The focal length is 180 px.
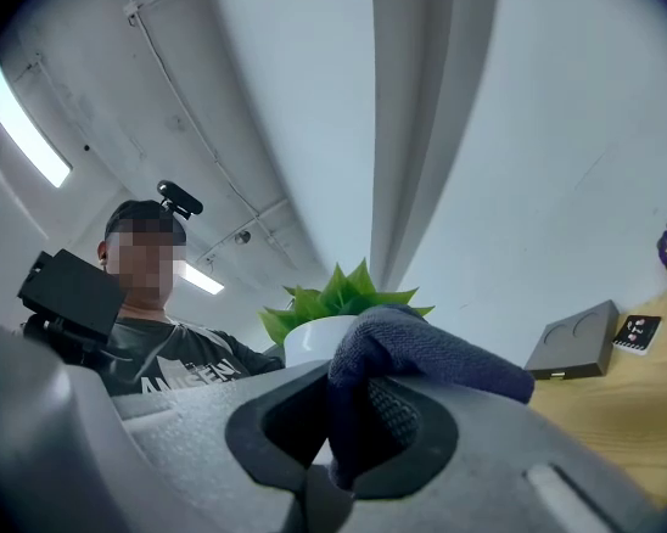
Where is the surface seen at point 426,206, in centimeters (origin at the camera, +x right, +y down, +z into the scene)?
(34.0, -22.6, 61.2)

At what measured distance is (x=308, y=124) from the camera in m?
0.657

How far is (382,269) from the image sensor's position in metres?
1.258

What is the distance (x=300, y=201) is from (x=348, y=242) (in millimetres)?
844

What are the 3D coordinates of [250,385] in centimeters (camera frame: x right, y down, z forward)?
(-3.8, 5.1, 6.9)

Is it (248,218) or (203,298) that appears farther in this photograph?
(203,298)

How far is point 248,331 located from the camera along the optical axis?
364.8cm

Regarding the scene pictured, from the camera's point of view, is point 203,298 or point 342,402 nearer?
point 342,402

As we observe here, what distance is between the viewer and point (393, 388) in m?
0.072

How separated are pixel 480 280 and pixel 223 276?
318.6cm

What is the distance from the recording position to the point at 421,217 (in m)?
0.673

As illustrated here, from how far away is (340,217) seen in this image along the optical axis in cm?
100.2

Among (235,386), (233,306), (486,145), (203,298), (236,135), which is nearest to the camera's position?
(235,386)

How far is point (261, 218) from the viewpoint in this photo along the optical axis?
234.0 cm

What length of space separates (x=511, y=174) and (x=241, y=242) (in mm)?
2707

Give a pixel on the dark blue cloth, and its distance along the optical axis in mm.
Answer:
(432,351), 77 mm

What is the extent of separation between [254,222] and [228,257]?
2.328 feet

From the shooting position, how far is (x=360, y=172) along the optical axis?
0.564 metres
